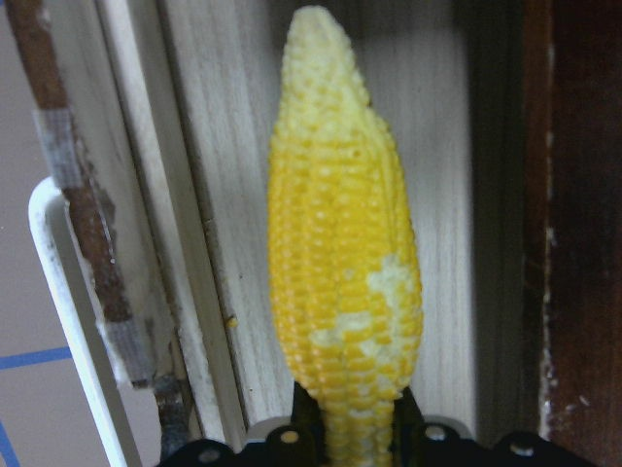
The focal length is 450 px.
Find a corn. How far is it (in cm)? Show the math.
Pixel: (344, 269)
Edge pixels: (268, 241), (412, 232)
Span in the image = √((412 − 268)² + (241 − 232)²) = 144 px
True span ≈ 3.9 cm
Distance from the camera = focal length × true span ÷ span in the image = 450 × 3.9 ÷ 144 = 12.2 cm
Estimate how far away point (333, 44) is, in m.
0.12
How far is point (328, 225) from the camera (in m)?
0.11
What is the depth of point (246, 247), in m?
0.21
